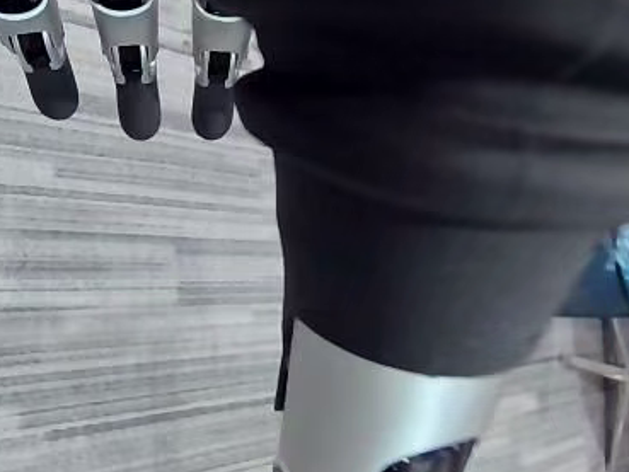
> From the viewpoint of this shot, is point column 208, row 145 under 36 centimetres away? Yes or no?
no
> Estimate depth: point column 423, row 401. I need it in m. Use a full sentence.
Point column 423, row 401 lies at roughly 0.081 metres from the camera.
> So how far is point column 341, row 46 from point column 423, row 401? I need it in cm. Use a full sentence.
The direct distance between point column 341, row 46 and point column 423, row 401 works out to 5.2 centimetres.
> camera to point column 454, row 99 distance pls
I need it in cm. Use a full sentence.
The distance from the camera to point column 454, row 99 is 6.0 centimetres.
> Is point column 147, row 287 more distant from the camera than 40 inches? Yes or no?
no
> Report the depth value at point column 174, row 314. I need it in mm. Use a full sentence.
From where the picture was taken, point column 174, row 314 is about 701 millimetres away.
